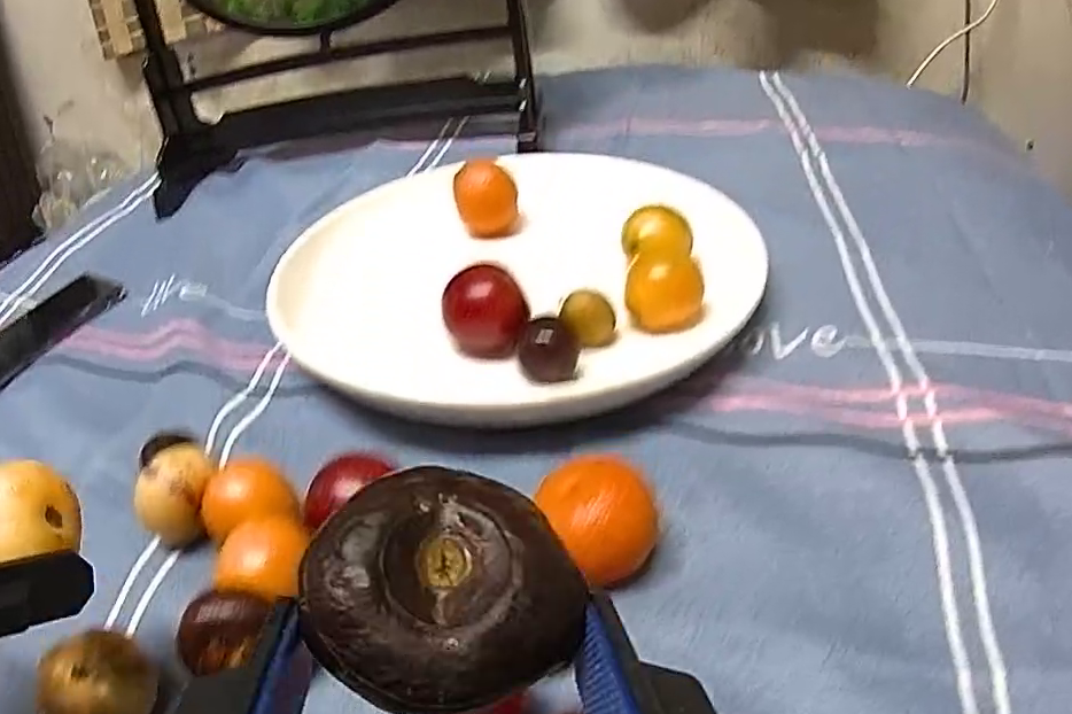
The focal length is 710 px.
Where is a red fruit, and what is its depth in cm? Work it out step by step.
Pixel: (486, 304)
Opposite edges: (460, 271), (509, 352)
Apparent size = √((509 − 460)² + (352 − 271)²) = 95 px
Physical size ≈ 4.3 cm
Distance = focal length × physical size / apparent size = 710 × 4.3 / 95 = 32.1 cm
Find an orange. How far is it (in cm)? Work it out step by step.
Pixel: (600, 511)
Opposite edges: (570, 461), (641, 569)
Apparent size = √((641 − 570)² + (569 − 461)²) = 129 px
Physical size ≈ 4.2 cm
Distance = focal length × physical size / apparent size = 710 × 4.2 / 129 = 23.1 cm
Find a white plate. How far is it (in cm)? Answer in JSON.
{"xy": [357, 288], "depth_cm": 39.6}
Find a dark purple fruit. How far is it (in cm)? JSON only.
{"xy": [549, 346], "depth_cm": 29.2}
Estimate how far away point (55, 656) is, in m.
0.208
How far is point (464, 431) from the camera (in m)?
0.299
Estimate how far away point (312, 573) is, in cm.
11.5
